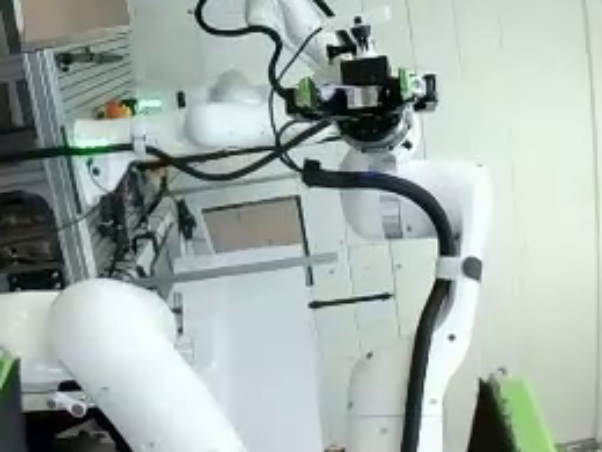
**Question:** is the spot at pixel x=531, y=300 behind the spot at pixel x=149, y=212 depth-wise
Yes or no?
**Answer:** yes

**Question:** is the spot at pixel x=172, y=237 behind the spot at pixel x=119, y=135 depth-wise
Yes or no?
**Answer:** yes

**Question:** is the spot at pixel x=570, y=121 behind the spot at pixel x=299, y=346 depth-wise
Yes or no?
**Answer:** yes

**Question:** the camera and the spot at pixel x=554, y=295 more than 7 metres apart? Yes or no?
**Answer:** no

